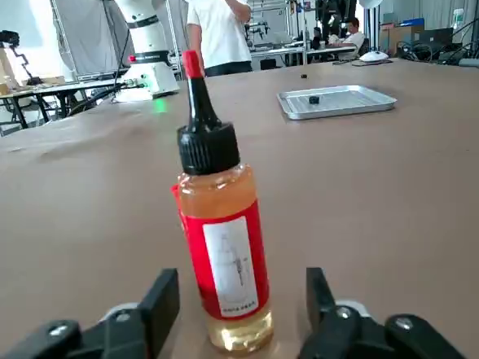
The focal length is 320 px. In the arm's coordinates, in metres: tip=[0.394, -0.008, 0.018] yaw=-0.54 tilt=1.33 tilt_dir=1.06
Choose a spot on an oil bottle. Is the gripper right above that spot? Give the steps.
Oil bottle: pixel (221, 252)
Where the gripper would land: (250, 311)
Error right in the image ~ -0.003 m
Error up in the image ~ -0.025 m (measured parallel to the ground, though from here the point appears above the landing spot)
Image right, in the arm's axes = (cos(yaw), sin(yaw)) = (cos(-0.54), sin(-0.54)) = (0.858, -0.514)
Image up, in the arm's axes = (-sin(yaw), cos(yaw)) = (0.514, 0.858)
Move = error right * image right + error up * image up = -0.003 * (0.858, -0.514) + (-0.025) * (0.514, 0.858) = (-0.015, -0.020) m
Goal = tip + move = (0.394, -0.008) + (-0.015, -0.020) = (0.379, -0.028) m
Distance to move = sqrt((-0.015)**2 + (-0.020)**2) = 0.025 m
Lined up (within 0.02 m)? 0.025 >= 0.02, so no
